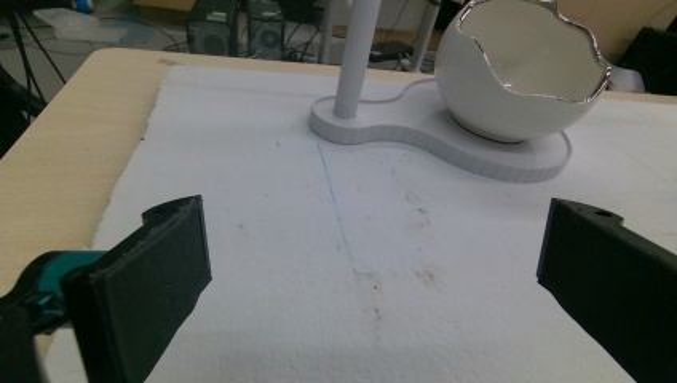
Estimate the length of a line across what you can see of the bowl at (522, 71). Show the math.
Actual size ≈ 13.5 cm
Edge pixels: (435, 71), (610, 71)
Apparent size = 610 - 435 = 175 px
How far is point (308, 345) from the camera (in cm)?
16.2
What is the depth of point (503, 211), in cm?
26.0
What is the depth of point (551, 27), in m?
0.311
